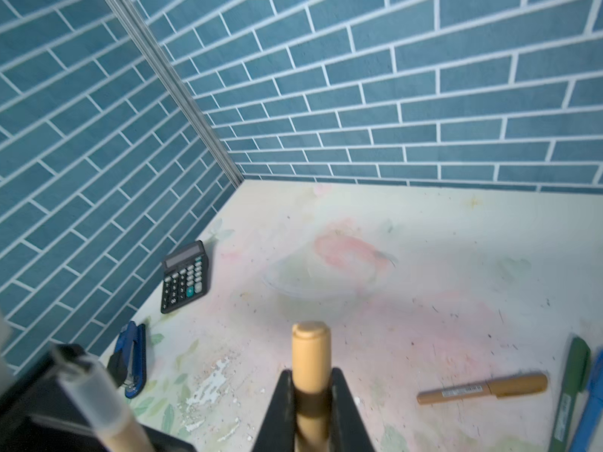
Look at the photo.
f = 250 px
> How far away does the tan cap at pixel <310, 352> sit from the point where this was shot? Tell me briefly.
I'd say 7.8 centimetres.
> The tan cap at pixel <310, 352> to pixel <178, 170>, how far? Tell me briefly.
approx 77.0 centimetres
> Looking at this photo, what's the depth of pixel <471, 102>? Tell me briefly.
39.0 centimetres from the camera.
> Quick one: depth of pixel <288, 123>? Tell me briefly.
It's roughly 60.9 centimetres from the lens.
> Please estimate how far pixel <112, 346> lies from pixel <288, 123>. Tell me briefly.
63.4 centimetres
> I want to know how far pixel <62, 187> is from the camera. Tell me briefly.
55.0 centimetres or so.
